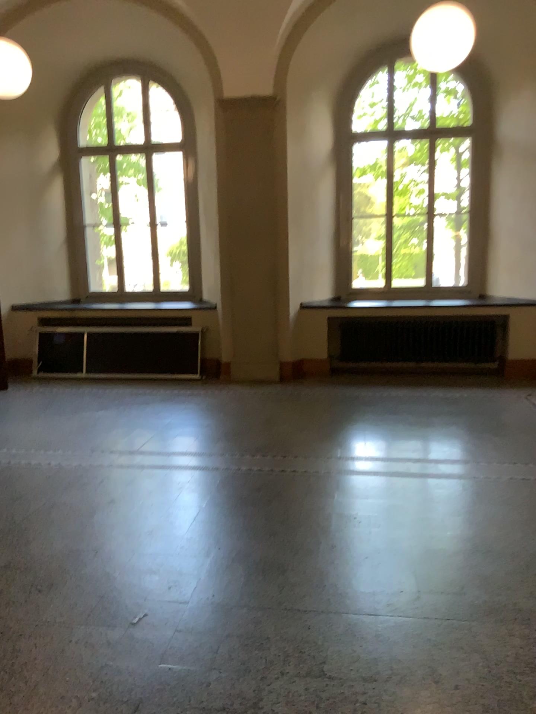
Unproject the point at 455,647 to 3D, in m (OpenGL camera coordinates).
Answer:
(0.71, -1.12, -2.24)

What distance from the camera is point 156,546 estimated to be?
3062 millimetres

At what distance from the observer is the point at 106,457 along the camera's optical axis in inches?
175

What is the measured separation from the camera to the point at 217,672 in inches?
84.3

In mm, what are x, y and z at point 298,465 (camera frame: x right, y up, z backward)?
(227, -831, -4227)

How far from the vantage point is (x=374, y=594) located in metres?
2.59

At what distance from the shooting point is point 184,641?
2.31 metres

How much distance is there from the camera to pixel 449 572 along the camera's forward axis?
2758 mm

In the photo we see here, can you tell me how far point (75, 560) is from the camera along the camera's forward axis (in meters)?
2.93

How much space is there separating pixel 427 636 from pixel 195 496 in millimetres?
1776

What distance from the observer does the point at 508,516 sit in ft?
10.9

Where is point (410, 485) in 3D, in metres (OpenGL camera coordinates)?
(0.92, -0.87, -3.81)

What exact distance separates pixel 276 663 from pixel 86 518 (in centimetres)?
164

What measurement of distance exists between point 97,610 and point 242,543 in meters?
0.83

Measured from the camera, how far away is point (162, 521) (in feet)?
11.0
